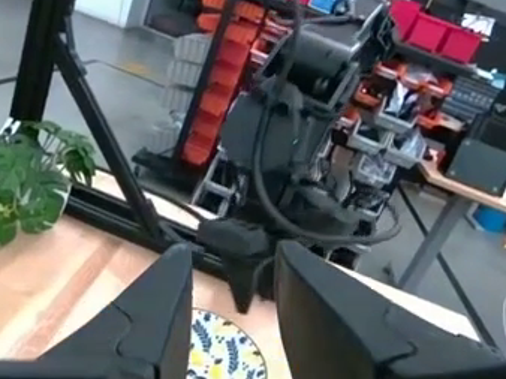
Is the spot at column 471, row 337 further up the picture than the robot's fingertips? no
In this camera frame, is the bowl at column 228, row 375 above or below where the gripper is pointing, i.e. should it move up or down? down
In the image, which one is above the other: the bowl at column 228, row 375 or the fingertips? the fingertips
